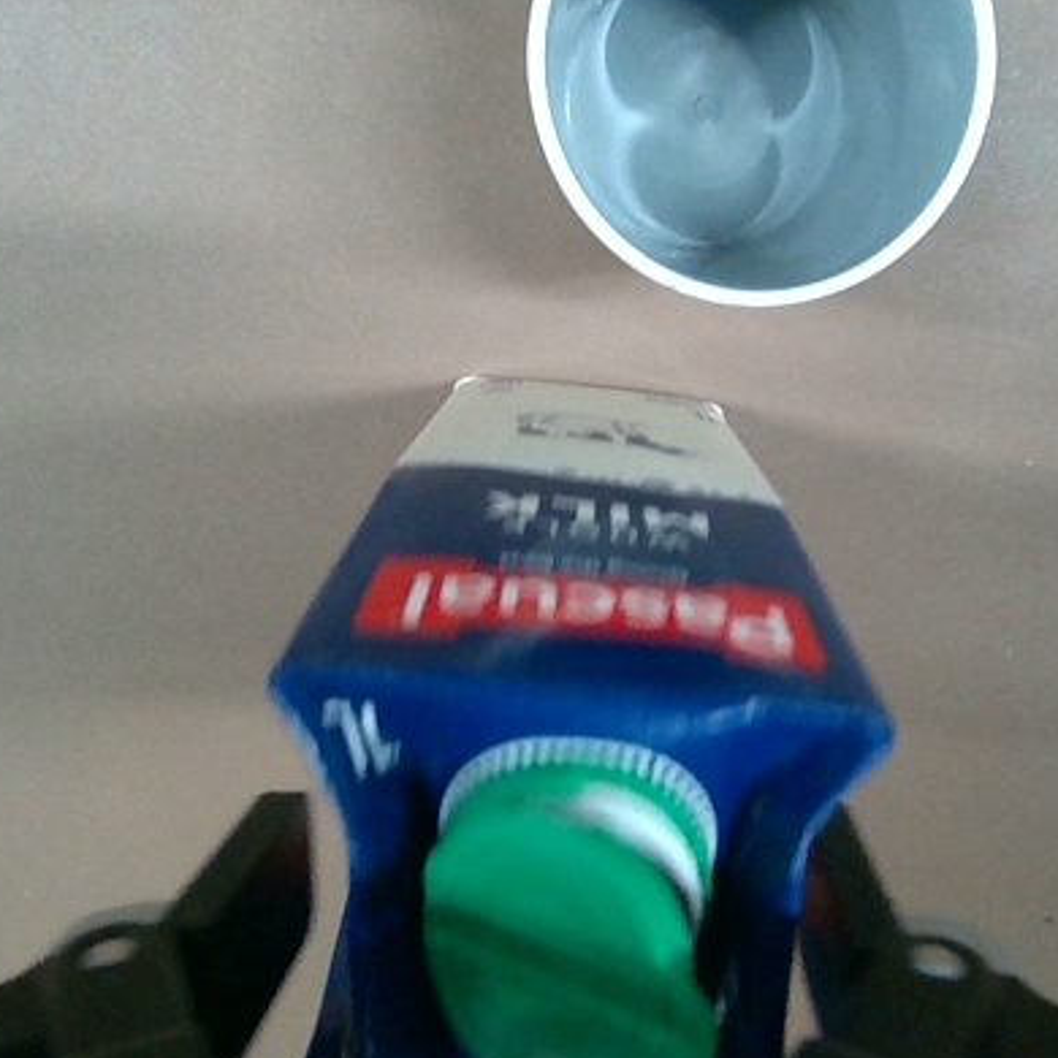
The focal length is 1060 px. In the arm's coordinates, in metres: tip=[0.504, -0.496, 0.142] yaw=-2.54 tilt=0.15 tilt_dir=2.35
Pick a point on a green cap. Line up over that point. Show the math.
Green cap: pixel (571, 861)
Where the gripper would land: (568, 571)
Offset right in the picture ≈ 0.005 m
Offset up in the picture ≈ 0.038 m (as if seen from straight overhead; perspective puts the point's pixel below the landing spot)
Picture right, in the arm's axes = (cos(yaw), sin(yaw)) = (cos(-2.54), sin(-2.54)) = (-0.824, -0.566)
Picture up, in the arm's axes = (-sin(yaw), cos(yaw)) = (0.566, -0.824)
Move = offset right · picture right + offset up · picture up = 0.005 · (-0.824, -0.566) + 0.038 · (0.566, -0.824) = (0.017, -0.034) m
New position = tip + move = (0.504, -0.496) + (0.017, -0.034) = (0.521, -0.530) m
Distance to move = √(0.017² + (-0.034)²) = 0.038 m
Lined up before moving (within 0.02 m)? 0.038 ≥ 0.02, so no
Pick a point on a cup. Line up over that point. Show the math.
Cup: pixel (763, 25)
Where the gripper would land: (568, 571)
Offset right in the picture ≈ 0.055 m
Offset up in the picture ≈ 0.148 m
Picture right, in the arm's axes = (cos(yaw), sin(yaw)) = (cos(-2.54), sin(-2.54)) = (-0.824, -0.566)
Picture up, in the arm's axes = (-sin(yaw), cos(yaw)) = (0.566, -0.824)
Move = offset right · picture right + offset up · picture up = 0.055 · (-0.824, -0.566) + 0.148 · (0.566, -0.824) = (0.038, -0.153) m
New position = tip + move = (0.504, -0.496) + (0.038, -0.153) = (0.542, -0.649) m
Distance to move = √(0.038² + (-0.153)²) = 0.158 m
Lined up before moving (within 0.02 m)? 0.158 ≥ 0.02, so no
